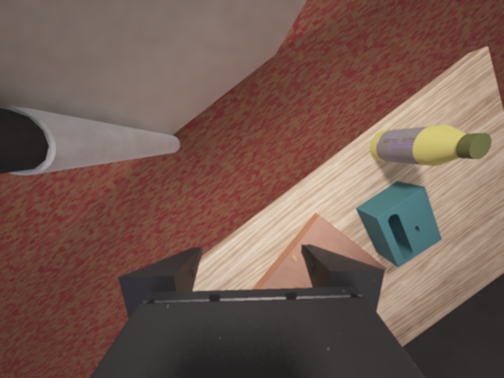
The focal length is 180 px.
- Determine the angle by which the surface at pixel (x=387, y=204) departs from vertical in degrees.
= 0
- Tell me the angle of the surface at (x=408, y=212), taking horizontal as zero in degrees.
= 0
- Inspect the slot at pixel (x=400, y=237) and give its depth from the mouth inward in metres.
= 0.033
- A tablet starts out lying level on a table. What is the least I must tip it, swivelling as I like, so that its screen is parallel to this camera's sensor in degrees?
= 16
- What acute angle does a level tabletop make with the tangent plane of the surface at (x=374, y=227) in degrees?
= 90
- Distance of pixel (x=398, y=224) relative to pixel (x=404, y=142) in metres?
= 0.150
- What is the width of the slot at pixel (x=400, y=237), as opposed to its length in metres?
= 0.023
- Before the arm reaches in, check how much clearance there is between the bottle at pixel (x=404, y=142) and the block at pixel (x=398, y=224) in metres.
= 0.054
